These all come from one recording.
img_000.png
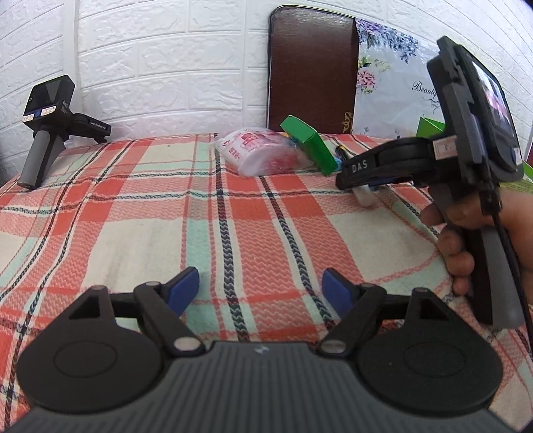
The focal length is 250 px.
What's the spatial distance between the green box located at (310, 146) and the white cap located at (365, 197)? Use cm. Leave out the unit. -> 7.6
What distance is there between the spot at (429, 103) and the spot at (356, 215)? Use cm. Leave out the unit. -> 47.0
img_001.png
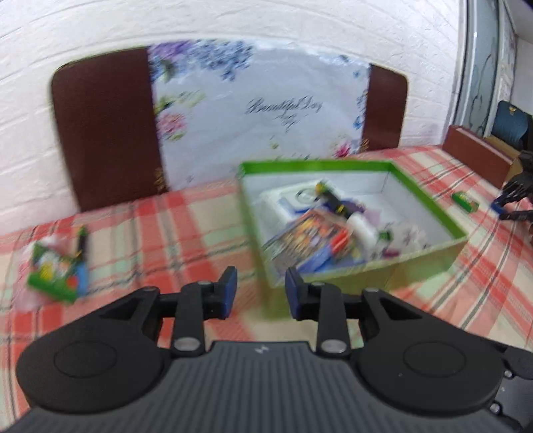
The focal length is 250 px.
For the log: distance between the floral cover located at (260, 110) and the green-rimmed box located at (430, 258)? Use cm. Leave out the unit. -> 35.7
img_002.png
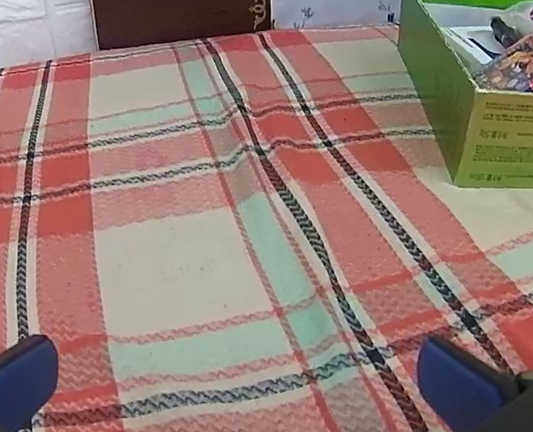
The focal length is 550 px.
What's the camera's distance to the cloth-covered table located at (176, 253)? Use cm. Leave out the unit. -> 27.9
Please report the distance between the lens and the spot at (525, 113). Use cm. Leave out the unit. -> 29.0
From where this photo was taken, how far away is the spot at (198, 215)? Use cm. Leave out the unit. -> 30.1
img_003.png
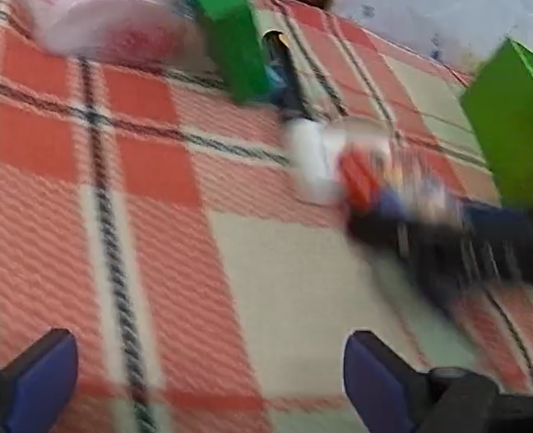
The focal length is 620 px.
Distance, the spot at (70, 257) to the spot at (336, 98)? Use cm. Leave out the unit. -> 21.9
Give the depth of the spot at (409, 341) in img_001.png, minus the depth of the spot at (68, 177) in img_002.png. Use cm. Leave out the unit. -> -27.5
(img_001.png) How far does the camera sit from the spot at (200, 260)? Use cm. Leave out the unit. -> 28.6
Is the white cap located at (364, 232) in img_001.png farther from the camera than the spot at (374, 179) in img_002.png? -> nope
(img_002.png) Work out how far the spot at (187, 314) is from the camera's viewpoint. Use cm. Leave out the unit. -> 24.7
